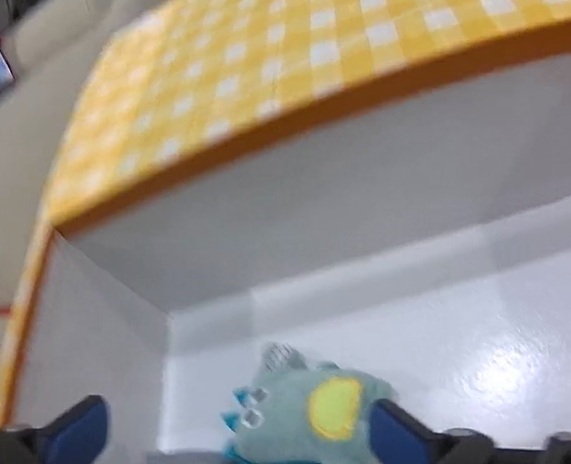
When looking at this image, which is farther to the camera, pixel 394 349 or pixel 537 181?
pixel 394 349

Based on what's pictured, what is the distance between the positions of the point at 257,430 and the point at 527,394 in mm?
123

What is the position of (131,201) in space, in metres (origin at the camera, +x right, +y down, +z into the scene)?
(-0.071, -0.015, 0.216)

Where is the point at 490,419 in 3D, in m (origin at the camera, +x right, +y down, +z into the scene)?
(0.094, 0.081, 0.189)

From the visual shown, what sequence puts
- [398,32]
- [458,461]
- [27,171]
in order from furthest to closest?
[27,171] > [398,32] > [458,461]

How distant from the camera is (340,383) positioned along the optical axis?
187 millimetres

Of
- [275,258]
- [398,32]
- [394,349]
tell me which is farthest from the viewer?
[398,32]

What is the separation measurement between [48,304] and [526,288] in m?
0.237

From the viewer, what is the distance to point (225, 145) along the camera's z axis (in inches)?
7.69

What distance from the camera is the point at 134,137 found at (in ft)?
1.605

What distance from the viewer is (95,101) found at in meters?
0.613

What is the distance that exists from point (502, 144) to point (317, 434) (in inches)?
5.67

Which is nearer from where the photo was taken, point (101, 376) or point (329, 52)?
point (101, 376)

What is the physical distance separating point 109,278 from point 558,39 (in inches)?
9.94

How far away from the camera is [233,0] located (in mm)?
589

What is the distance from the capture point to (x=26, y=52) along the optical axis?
100.3 centimetres

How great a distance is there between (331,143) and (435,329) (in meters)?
0.105

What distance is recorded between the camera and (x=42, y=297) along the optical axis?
0.212 meters

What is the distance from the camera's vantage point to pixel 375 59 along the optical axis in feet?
1.228

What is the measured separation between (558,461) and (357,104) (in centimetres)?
14.1

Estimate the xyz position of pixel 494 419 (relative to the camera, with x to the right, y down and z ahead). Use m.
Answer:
(0.096, 0.080, 0.189)

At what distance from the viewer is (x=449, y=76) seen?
0.553ft

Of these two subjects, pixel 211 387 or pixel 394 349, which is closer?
pixel 394 349
